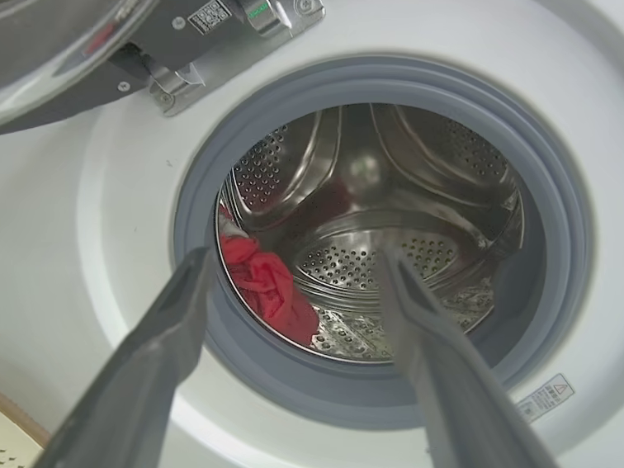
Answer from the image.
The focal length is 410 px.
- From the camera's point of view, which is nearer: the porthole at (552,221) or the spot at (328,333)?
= porthole at (552,221)
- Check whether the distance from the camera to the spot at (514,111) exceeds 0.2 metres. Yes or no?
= Yes.
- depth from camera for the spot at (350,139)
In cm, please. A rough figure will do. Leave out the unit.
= 68
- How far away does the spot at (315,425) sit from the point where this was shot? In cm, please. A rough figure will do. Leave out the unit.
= 42
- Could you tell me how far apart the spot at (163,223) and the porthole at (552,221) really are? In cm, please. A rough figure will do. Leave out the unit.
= 32
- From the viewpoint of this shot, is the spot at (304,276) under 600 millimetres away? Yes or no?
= No.
